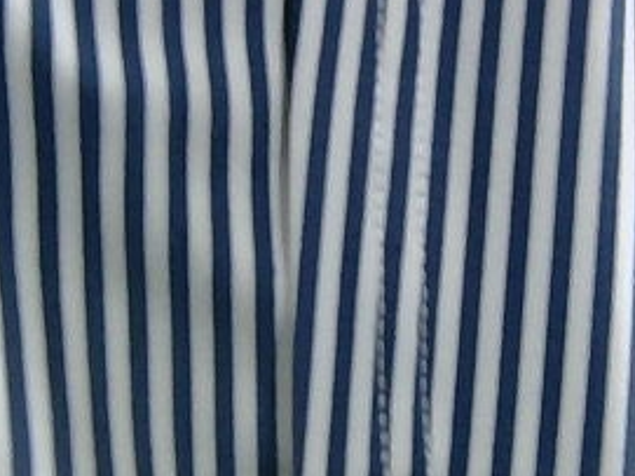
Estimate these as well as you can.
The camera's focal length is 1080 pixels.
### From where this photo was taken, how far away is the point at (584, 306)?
The depth of the point at (584, 306) is 15.8 centimeters.

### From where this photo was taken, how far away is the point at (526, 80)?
The depth of the point at (526, 80) is 16.0 centimeters.

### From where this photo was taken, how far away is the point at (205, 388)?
The depth of the point at (205, 388) is 15.9 centimeters.

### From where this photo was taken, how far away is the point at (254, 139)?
The depth of the point at (254, 139) is 16.0 centimeters.

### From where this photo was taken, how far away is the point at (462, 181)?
The depth of the point at (462, 181) is 15.9 centimeters.

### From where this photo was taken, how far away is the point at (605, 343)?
The depth of the point at (605, 343) is 15.8 centimeters.

